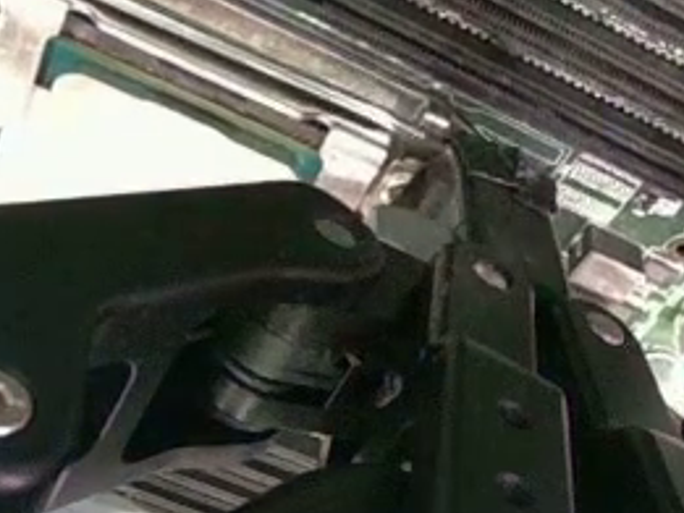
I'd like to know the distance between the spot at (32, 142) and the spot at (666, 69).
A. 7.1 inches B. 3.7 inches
B. 3.7 inches
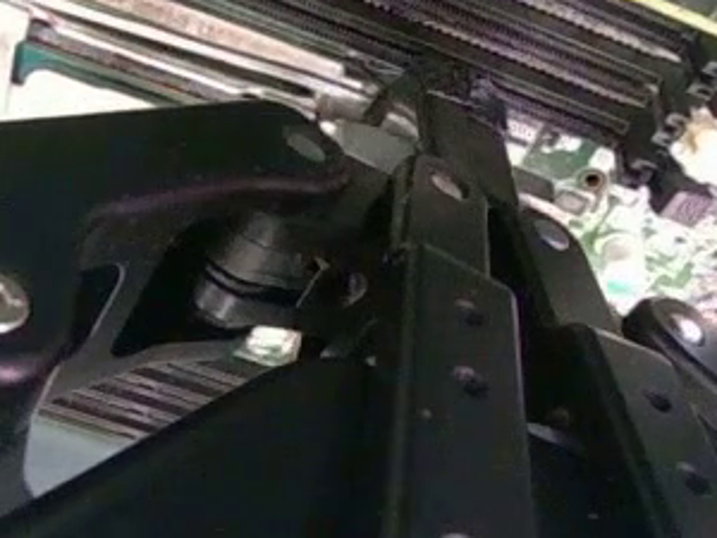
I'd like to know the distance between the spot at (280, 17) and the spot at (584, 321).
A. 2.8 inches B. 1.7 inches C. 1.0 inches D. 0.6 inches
A. 2.8 inches
